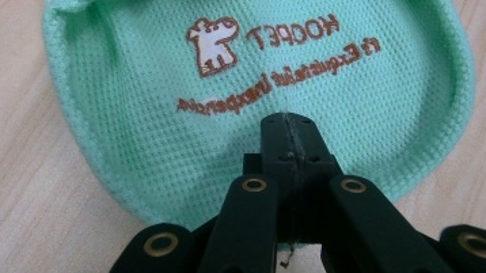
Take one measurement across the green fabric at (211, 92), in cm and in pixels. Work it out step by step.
True size ≈ 16.0 cm
Opposite edges: (57, 92), (473, 92)
Apparent size = 473 − 57 = 416 px
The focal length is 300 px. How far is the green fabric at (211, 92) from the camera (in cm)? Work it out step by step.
Depth = focal length × true size ÷ apparent size = 300 × 16.0 ÷ 416 = 11.5 cm
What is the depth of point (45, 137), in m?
0.10
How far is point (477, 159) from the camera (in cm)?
12.7
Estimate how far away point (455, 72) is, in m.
0.13
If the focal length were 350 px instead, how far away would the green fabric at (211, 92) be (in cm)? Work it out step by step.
Depth = focal length × true size ÷ apparent size = 350 × 16.0 ÷ 416 = 13.5 cm
